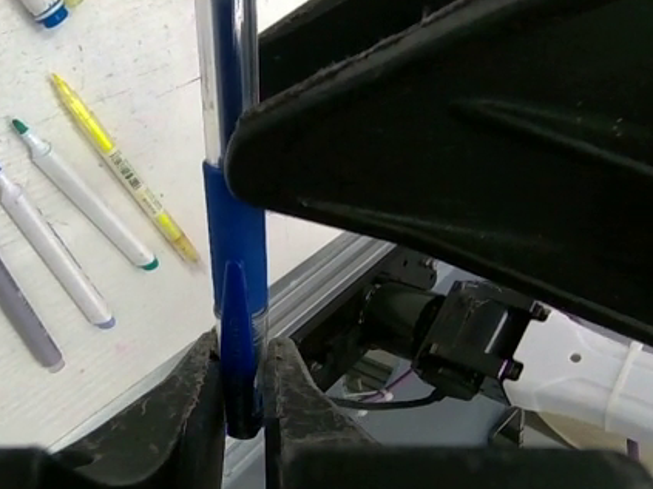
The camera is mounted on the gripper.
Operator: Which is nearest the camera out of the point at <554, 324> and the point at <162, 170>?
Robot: point at <162, 170>
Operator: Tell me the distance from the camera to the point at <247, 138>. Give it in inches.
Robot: 3.5
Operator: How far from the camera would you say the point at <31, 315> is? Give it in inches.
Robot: 11.4
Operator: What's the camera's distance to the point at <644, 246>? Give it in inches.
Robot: 3.7
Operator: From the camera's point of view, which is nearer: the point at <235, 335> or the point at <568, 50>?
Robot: point at <568, 50>
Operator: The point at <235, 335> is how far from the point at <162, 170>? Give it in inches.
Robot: 9.9
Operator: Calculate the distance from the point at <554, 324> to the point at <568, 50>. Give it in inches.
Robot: 14.9
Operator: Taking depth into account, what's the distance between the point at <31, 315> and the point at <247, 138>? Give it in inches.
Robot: 9.8
